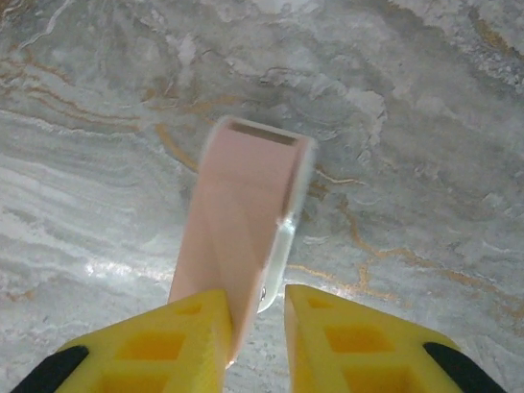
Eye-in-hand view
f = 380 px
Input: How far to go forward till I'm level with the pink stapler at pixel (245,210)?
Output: I'd say 0.6 cm.
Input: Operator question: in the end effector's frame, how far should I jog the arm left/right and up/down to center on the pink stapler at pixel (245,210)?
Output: Move the gripper 0.2 cm left and 2.4 cm up.
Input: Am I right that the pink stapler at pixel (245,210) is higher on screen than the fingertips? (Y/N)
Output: Y.
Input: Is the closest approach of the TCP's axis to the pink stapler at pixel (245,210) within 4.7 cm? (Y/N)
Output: Y
